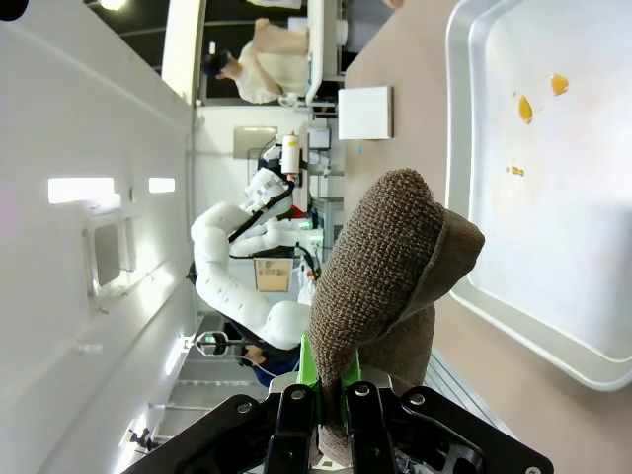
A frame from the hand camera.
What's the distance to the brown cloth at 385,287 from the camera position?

I'd estimate 4.2 inches.

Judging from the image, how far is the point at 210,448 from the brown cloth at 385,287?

They're about 2.7 inches apart.

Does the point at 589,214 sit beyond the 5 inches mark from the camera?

yes

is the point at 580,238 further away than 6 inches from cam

yes

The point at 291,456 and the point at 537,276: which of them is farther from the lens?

The point at 537,276 is the more distant one.

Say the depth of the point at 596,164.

The point at 596,164 sits about 8.9 inches away.

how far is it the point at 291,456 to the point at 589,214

About 12.3 inches, straight-line.

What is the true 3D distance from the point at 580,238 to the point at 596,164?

Somewhere around 2.8 inches.

